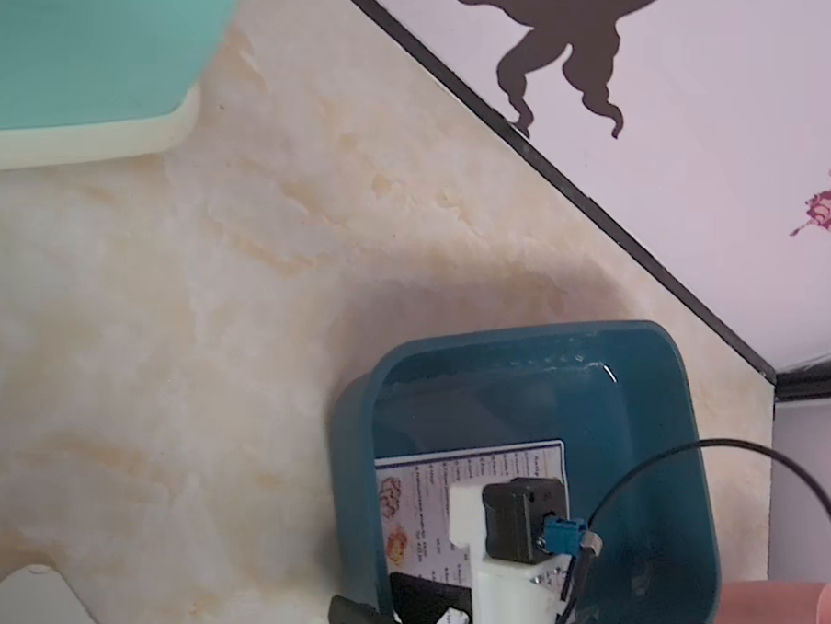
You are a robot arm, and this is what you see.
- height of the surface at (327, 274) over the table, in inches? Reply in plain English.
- Its height is 0.0 inches.
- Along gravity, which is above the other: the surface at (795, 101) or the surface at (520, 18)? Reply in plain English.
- The surface at (795, 101) is higher.
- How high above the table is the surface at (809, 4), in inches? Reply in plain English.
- Its height is 8.5 inches.
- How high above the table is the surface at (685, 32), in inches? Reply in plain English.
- It's 5.5 inches up.
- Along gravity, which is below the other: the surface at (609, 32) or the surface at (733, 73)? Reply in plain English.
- The surface at (609, 32) is lower.
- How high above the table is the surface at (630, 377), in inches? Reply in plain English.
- It's 1.7 inches up.
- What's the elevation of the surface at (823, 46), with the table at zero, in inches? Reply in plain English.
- It's 8.2 inches up.
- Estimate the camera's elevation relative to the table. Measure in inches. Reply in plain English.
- It's 14.0 inches up.
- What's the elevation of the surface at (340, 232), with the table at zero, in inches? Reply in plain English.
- Its height is 0.0 inches.
